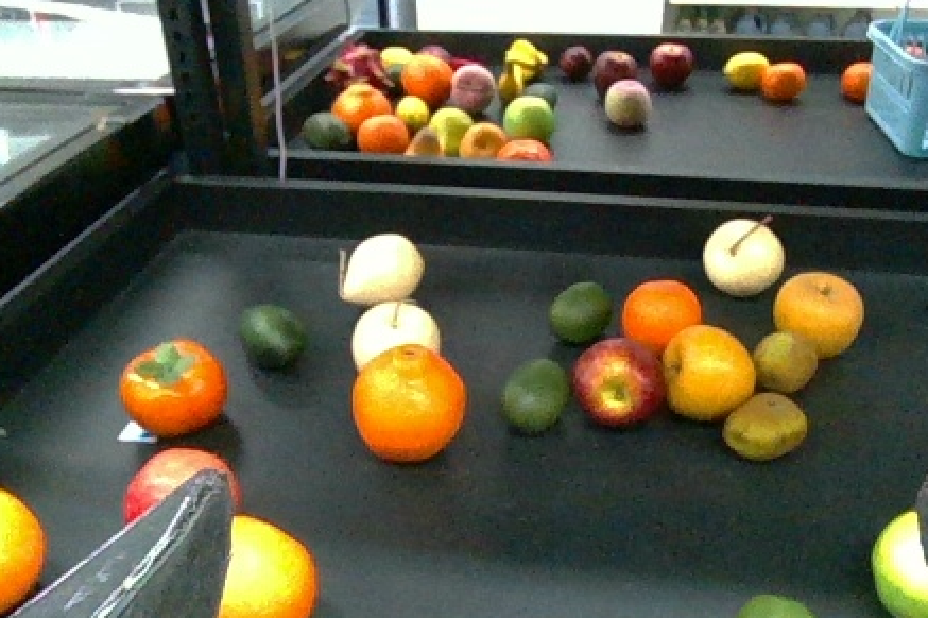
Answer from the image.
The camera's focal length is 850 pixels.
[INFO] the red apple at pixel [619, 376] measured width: 8 centimetres.
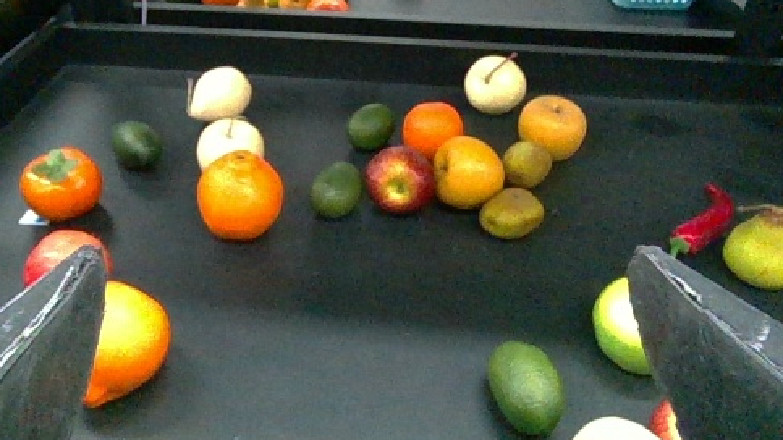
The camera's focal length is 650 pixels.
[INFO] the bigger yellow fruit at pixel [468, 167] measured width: 8 centimetres.
